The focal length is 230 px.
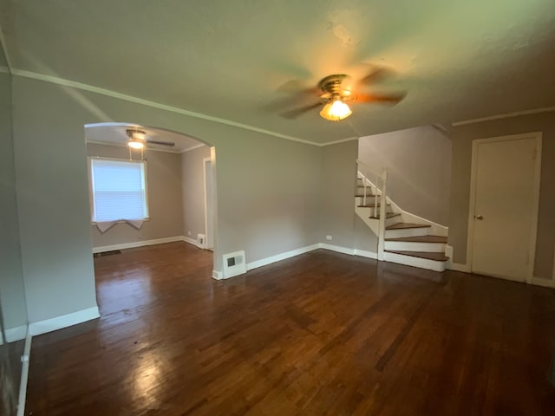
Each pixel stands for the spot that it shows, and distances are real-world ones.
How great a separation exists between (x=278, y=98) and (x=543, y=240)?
413 cm

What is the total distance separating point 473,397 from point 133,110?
4.01 metres

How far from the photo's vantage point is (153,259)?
15.3ft

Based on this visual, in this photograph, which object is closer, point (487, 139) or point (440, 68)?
point (440, 68)

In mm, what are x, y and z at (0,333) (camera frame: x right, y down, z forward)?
(-1695, 767, 1401)

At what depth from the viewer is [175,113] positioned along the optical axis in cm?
302

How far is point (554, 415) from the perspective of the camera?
1.41 meters

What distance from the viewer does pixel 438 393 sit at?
1.57m

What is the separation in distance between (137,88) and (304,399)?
3175 millimetres

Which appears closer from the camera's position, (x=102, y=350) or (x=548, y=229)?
(x=102, y=350)

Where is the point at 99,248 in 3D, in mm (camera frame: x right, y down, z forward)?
(-4015, 908, 5160)

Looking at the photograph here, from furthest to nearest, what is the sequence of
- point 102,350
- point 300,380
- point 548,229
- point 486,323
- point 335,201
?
point 335,201, point 548,229, point 486,323, point 102,350, point 300,380

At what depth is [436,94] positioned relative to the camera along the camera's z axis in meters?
2.60

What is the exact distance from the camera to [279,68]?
2029 mm

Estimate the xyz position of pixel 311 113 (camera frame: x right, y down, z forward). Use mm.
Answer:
(480, -1331, 3211)

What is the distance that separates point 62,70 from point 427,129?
19.7 ft

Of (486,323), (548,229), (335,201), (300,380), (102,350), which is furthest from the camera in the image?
(335,201)

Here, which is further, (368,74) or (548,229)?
(548,229)

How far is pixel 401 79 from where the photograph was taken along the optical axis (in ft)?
7.34

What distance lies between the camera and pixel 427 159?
16.5 feet

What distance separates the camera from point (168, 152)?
6.05 m

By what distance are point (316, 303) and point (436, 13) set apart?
2.82m

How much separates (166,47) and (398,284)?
3.88 meters
